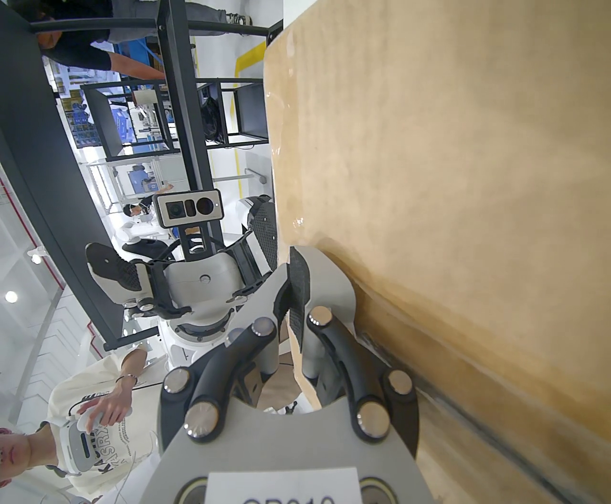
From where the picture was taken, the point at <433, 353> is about 3 inches away.
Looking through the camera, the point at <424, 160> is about 3 inches away.
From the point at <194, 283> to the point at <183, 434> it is 6 inches.
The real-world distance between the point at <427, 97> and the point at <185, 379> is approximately 4 inches.
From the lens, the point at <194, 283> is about 8 inches away.
